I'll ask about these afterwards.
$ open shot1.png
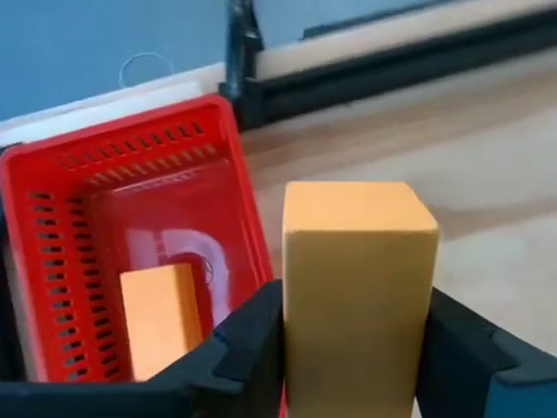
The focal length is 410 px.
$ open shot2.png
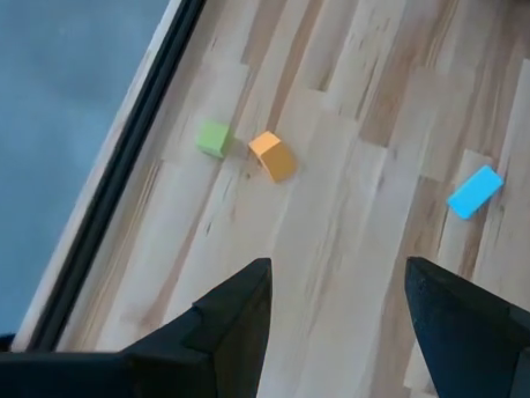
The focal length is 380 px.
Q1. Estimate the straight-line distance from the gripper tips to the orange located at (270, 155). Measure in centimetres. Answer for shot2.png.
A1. I'd put it at 31.8 centimeters.

